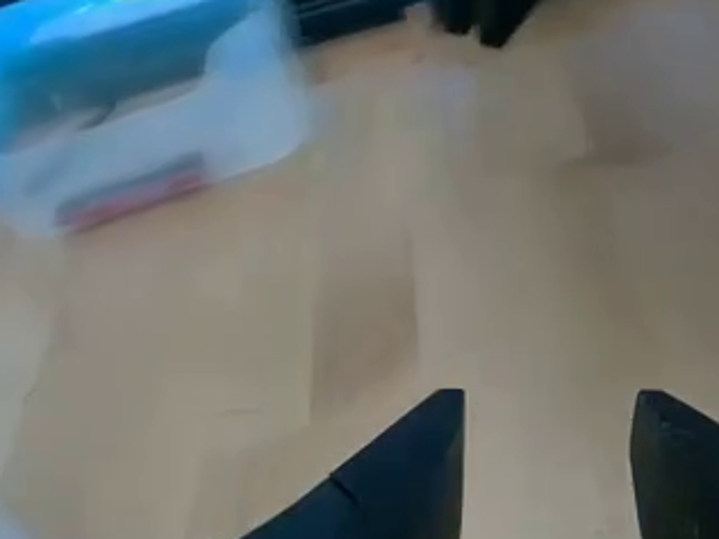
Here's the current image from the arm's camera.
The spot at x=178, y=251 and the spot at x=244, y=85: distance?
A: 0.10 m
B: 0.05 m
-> A
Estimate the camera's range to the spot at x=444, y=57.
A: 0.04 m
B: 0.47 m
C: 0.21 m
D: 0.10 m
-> B
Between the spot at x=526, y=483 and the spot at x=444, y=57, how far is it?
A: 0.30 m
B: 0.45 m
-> A
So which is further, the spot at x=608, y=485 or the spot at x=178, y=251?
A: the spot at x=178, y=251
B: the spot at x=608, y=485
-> A
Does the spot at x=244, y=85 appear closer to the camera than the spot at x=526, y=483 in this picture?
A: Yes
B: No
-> B
